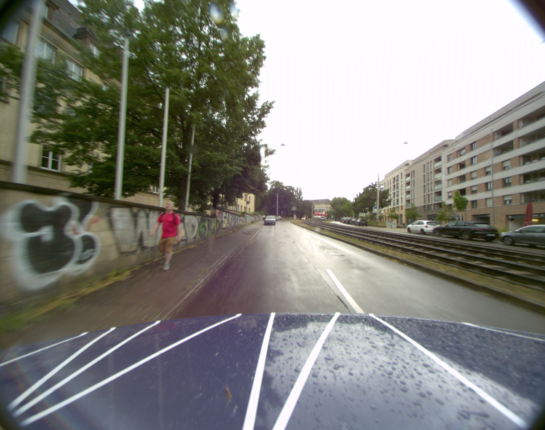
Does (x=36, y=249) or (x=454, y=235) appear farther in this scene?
(x=454, y=235)

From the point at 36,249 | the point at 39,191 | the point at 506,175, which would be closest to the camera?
the point at 36,249

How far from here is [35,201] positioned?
277 cm

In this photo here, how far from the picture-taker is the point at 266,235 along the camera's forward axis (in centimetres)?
1633

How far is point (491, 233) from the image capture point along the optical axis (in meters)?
14.5

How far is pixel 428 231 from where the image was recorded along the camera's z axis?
65.4 feet

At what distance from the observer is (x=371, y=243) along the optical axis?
1188cm

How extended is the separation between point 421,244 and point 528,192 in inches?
1367

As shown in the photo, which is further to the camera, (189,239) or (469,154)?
(469,154)

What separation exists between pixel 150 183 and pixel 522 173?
48.5 metres

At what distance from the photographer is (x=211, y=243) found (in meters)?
10.1

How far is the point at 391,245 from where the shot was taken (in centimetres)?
1162

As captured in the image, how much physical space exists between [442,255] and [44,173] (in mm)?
25203

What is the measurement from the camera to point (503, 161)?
31.8 metres

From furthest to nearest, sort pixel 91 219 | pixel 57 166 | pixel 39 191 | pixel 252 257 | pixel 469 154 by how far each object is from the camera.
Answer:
pixel 469 154 → pixel 57 166 → pixel 39 191 → pixel 252 257 → pixel 91 219

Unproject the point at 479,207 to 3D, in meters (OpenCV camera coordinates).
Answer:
(38.86, -1.78, 36.09)

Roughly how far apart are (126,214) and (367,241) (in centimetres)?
1241

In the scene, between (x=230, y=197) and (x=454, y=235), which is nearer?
(x=230, y=197)

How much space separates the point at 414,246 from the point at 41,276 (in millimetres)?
13184

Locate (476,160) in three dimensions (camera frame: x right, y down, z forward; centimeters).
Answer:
(3914, -1089, 3682)

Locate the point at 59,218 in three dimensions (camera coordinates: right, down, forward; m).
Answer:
(-3.54, 0.02, 3.17)

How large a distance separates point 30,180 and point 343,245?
2138 centimetres

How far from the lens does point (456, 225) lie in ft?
54.5
